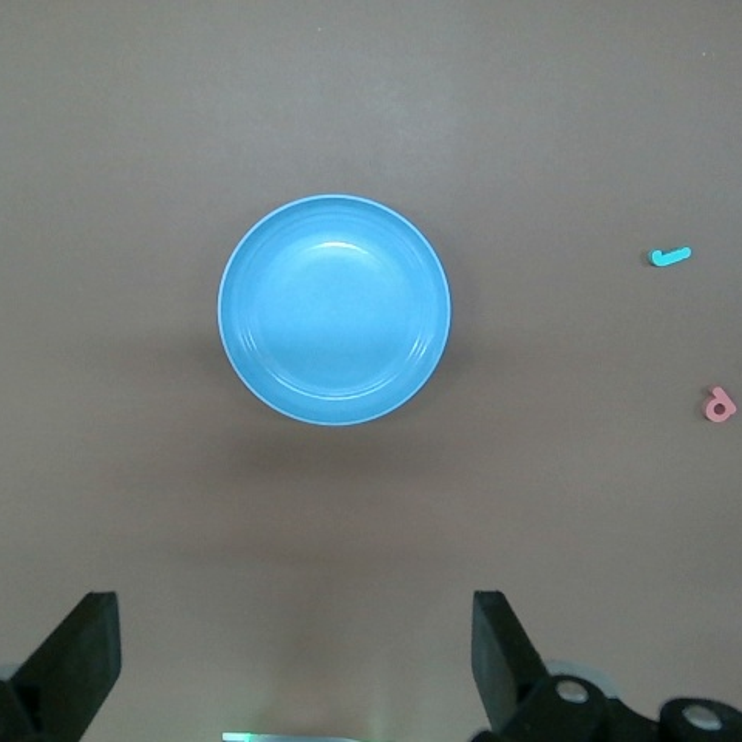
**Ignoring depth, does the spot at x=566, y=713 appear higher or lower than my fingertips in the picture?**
Lower.

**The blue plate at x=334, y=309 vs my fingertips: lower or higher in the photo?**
Higher.

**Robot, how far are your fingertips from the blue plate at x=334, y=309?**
Roughly 15.1 inches.

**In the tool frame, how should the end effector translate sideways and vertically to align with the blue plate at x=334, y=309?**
Right 0.3 inches, then up 3.5 inches.

